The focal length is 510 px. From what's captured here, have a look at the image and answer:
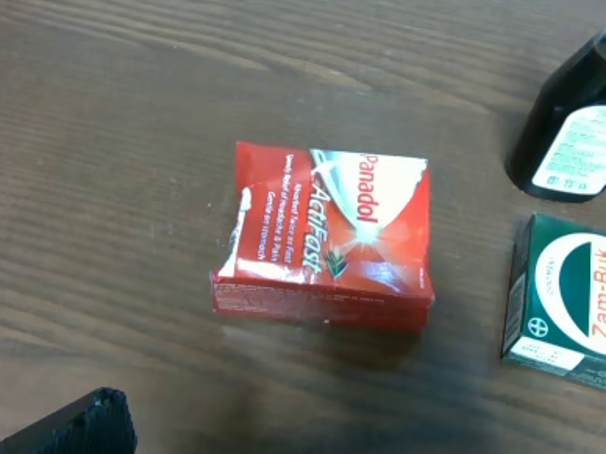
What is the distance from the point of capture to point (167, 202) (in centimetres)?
24.7

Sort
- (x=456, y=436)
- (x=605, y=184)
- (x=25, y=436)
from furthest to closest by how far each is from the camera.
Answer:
(x=605, y=184) → (x=456, y=436) → (x=25, y=436)

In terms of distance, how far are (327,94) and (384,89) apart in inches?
1.35

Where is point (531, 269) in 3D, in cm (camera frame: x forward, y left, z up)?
(19.8, -9.3, -1.7)

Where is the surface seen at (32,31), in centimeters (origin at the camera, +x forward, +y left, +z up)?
(31.7, 15.8, 11.5)

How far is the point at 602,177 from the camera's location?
0.229 m

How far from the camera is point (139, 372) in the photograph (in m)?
0.202

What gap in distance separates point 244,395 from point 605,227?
0.191 metres

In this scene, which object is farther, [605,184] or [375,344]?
[605,184]

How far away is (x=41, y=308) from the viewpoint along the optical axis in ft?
0.712

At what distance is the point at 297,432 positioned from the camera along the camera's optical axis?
7.39 inches

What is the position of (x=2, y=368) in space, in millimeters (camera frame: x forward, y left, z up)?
(203, 112, -54)

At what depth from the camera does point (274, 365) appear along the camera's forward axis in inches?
7.95

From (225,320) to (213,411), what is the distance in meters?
0.036

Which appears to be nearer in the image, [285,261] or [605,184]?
[285,261]

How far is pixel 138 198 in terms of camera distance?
24.8cm

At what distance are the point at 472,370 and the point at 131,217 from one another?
0.165 meters

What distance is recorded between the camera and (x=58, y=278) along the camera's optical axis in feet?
0.737

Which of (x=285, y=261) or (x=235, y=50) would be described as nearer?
(x=285, y=261)

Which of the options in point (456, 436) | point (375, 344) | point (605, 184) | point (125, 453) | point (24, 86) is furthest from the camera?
point (24, 86)

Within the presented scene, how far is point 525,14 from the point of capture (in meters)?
0.341

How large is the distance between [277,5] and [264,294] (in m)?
0.223

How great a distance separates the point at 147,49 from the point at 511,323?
0.829ft
